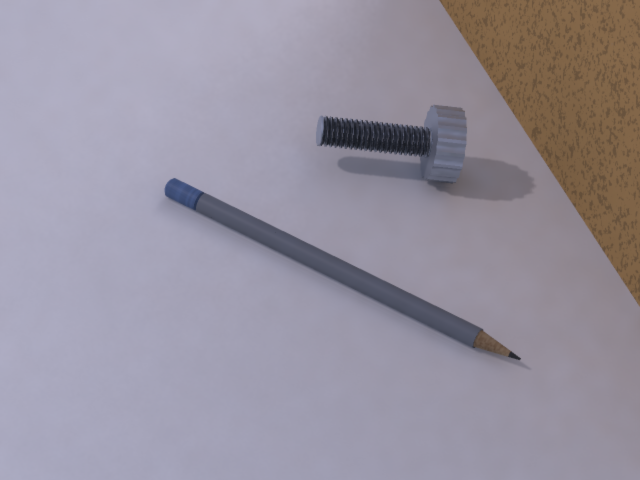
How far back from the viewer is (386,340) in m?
0.717

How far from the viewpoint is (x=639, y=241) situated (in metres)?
0.761

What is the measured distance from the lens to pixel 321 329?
2.348 ft

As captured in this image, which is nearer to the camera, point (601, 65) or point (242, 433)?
point (242, 433)

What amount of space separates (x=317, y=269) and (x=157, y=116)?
0.355ft

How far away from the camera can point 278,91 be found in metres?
0.840

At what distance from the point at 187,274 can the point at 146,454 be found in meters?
0.097

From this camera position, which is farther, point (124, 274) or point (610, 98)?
point (610, 98)

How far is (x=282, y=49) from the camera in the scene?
868 millimetres

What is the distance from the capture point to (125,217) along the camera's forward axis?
0.749m

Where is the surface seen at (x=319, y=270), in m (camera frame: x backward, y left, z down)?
(-0.740, 0.000, 0.011)

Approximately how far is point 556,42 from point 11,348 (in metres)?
0.263

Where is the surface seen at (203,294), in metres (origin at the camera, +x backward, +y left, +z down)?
(-0.720, 0.040, 0.019)

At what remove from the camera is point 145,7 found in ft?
2.876

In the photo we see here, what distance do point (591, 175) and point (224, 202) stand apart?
142mm

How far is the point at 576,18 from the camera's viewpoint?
804mm

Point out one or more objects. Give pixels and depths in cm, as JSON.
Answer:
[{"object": "pen", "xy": [335, 268], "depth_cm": 73.6}]

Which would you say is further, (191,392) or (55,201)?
(55,201)
